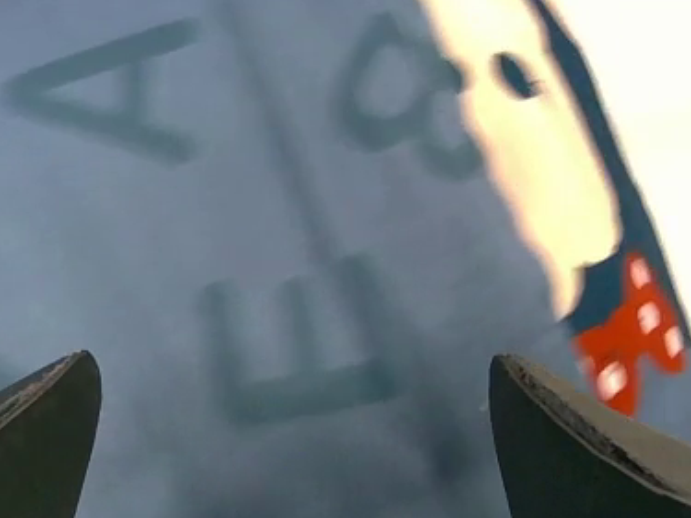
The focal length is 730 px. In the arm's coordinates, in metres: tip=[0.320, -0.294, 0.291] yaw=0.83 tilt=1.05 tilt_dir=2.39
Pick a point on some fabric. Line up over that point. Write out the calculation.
Fabric: at (196, 201)
Where the gripper would land: (300, 377)
Error right in the image: about -0.033 m
Error up in the image: about 0.052 m
Image right, in the arm's axes = (cos(yaw), sin(yaw)) = (cos(0.83), sin(0.83)) = (0.675, 0.738)
Image up, in the arm's axes = (-sin(yaw), cos(yaw)) = (-0.738, 0.675)
Move = error right * image right + error up * image up = -0.033 * (0.675, 0.738) + 0.052 * (-0.738, 0.675) = (-0.061, 0.011) m
Goal = tip + move = (0.320, -0.294) + (-0.061, 0.011) = (0.259, -0.283) m
Length of the move = sqrt((-0.061)^2 + 0.011^2) = 0.062 m
Lined up before moving (within 0.02 m)? 0.062 >= 0.02, so no
